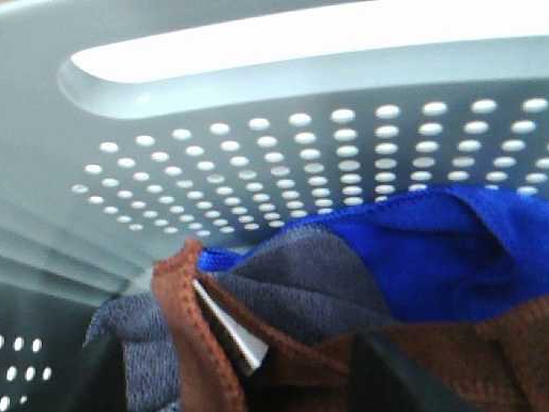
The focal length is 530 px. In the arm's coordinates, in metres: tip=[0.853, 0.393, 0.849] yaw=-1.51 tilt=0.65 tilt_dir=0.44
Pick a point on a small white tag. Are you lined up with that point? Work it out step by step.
Small white tag: at (234, 335)
Going straight down, the gripper lands at: (243, 371)
Gap right in the picture ~ -0.002 m
Gap up in the picture ~ 0.009 m
Picture right, in the arm's axes = (cos(yaw), sin(yaw)) = (cos(-1.51), sin(-1.51)) = (0.061, -0.998)
Picture up, in the arm's axes = (-sin(yaw), cos(yaw)) = (0.998, 0.061)
Move = gap right * picture right + gap up * picture up = -0.002 * (0.061, -0.998) + 0.009 * (0.998, 0.061) = (0.009, 0.003) m
New position = tip + move = (0.853, 0.393) + (0.009, 0.003) = (0.862, 0.396) m
Distance to move = sqrt(0.009**2 + 0.003**2) = 0.009 m
Lined up (within 0.02 m)? 0.009 < 0.02, so yes
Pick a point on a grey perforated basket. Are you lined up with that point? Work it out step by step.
Grey perforated basket: at (2, 161)
Going straight down, the gripper lands at: (243, 371)
Gap right in the picture ~ -0.063 m
Gap up in the picture ~ 0.055 m
Picture right, in the arm's axes = (cos(yaw), sin(yaw)) = (cos(-1.51), sin(-1.51)) = (0.061, -0.998)
Picture up, in the arm's axes = (-sin(yaw), cos(yaw)) = (0.998, 0.061)
Move = gap right * picture right + gap up * picture up = -0.063 * (0.061, -0.998) + 0.055 * (0.998, 0.061) = (0.051, 0.066) m
New position = tip + move = (0.853, 0.393) + (0.051, 0.066) = (0.904, 0.459) m
Distance to move = sqrt(0.051**2 + 0.066**2) = 0.083 m
Lined up (within 0.02 m)? 0.083 >= 0.02, so no
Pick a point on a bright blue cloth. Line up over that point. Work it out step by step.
Bright blue cloth: at (451, 241)
Going straight down, the gripper lands at: (243, 371)
Gap right in the picture ~ 0.059 m
Gap up in the picture ~ 0.043 m
Picture right, in the arm's axes = (cos(yaw), sin(yaw)) = (cos(-1.51), sin(-1.51)) = (0.061, -0.998)
Picture up, in the arm's axes = (-sin(yaw), cos(yaw)) = (0.998, 0.061)
Move = gap right * picture right + gap up * picture up = 0.059 * (0.061, -0.998) + 0.043 * (0.998, 0.061) = (0.047, -0.056) m
New position = tip + move = (0.853, 0.393) + (0.047, -0.056) = (0.900, 0.337) m
Distance to move = sqrt(0.047**2 + (-0.056)**2) = 0.073 m
Lined up to begin with (within 0.02 m)? 0.073 >= 0.02, so no
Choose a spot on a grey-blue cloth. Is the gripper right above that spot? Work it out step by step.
Grey-blue cloth: at (306, 283)
Going straight down, the gripper lands at: (243, 371)
Gap right in the picture ~ 0.010 m
Gap up in the picture ~ 0.029 m
Picture right, in the arm's axes = (cos(yaw), sin(yaw)) = (cos(-1.51), sin(-1.51)) = (0.061, -0.998)
Picture up, in the arm's axes = (-sin(yaw), cos(yaw)) = (0.998, 0.061)
Move = gap right * picture right + gap up * picture up = 0.010 * (0.061, -0.998) + 0.029 * (0.998, 0.061) = (0.030, -0.008) m
New position = tip + move = (0.853, 0.393) + (0.030, -0.008) = (0.883, 0.385) m
Distance to move = sqrt(0.030**2 + (-0.008)**2) = 0.031 m
Lined up (within 0.02 m)? 0.031 >= 0.02, so no
